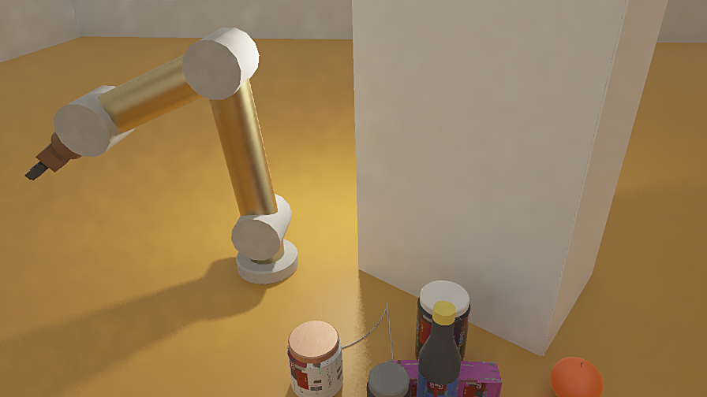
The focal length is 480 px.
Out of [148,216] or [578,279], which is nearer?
[578,279]

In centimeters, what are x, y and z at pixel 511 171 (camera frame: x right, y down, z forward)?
(24.7, -4.3, 75.8)

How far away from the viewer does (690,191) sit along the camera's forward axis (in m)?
1.369

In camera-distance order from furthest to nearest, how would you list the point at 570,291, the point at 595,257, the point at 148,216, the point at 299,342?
1. the point at 148,216
2. the point at 595,257
3. the point at 570,291
4. the point at 299,342

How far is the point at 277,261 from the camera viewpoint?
1077mm

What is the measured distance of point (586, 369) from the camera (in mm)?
755

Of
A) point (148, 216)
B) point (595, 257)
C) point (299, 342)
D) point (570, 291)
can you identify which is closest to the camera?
point (299, 342)

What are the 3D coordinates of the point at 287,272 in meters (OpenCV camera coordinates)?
(-0.146, 0.165, 1.071)

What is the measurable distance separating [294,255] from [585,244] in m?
0.595

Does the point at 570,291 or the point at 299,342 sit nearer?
the point at 299,342

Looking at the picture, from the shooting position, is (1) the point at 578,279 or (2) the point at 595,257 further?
(2) the point at 595,257

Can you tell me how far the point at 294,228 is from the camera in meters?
1.256

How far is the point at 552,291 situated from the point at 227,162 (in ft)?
2.108

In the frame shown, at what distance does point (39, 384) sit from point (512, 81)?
0.931 m

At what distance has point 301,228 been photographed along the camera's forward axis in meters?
1.255

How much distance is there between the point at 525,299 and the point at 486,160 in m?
0.260

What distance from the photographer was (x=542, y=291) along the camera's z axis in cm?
81.2

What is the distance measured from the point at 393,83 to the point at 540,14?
0.874 ft

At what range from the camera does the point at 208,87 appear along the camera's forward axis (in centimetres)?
85.8

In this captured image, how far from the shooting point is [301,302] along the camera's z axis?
3.307 feet

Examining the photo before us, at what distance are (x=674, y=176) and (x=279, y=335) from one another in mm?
1260

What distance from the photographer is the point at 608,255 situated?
112.2 centimetres

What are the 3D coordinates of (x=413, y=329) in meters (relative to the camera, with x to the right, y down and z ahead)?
(0.115, 0.253, 0.934)
